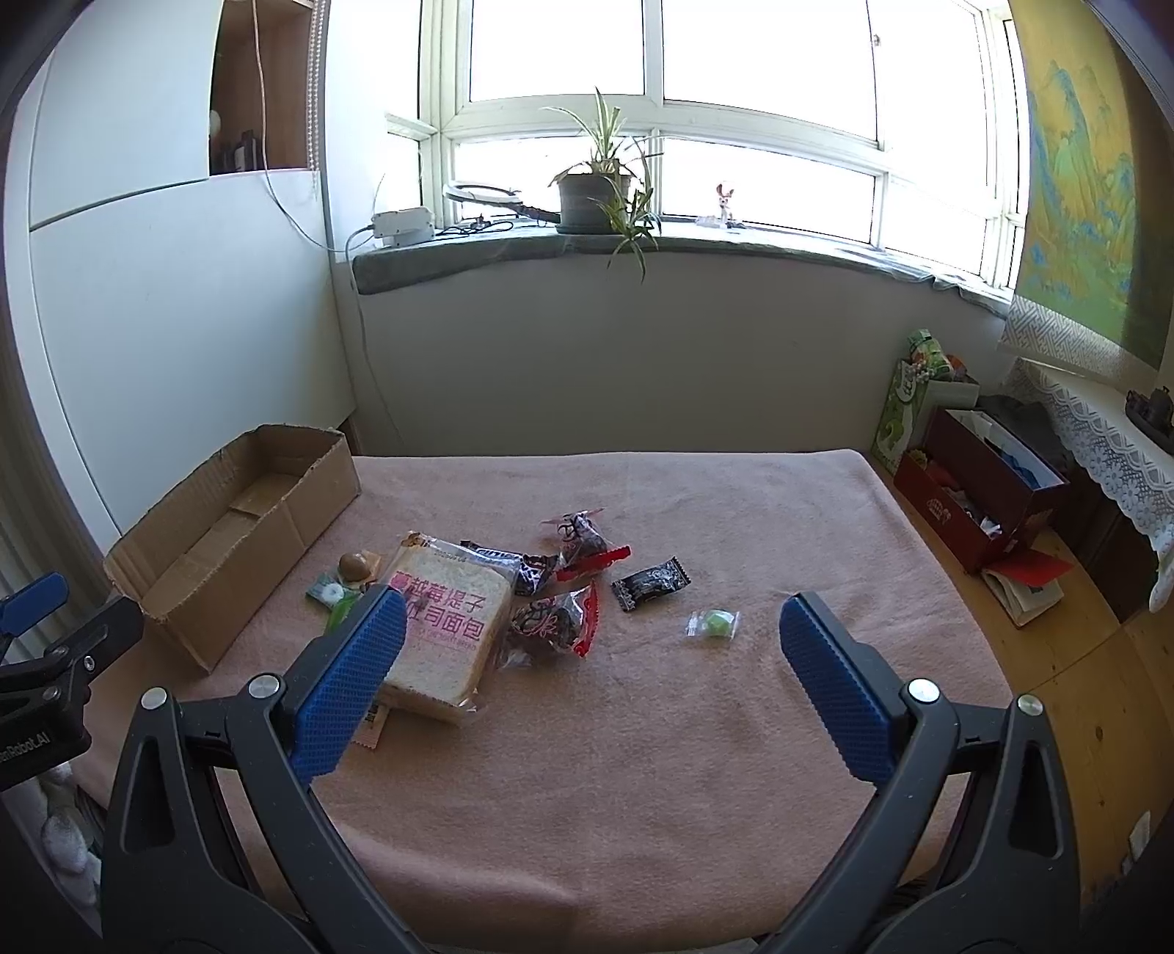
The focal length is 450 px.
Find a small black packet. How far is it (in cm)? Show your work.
Pixel: (666, 577)
Edge pixels: (617, 599), (683, 569)
Size in pixels = sqrt((683 - 617)^2 + (599 - 569)^2) = 72 px
Real size ≈ 5.3 cm
Depth = focal length * real size / size in pixels = 450 * 5.3 / 72 = 33.1 cm
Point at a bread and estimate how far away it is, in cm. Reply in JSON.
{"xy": [458, 601], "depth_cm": 25.2}
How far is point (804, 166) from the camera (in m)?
1.224
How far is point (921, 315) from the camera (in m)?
0.750
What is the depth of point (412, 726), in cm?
22.1
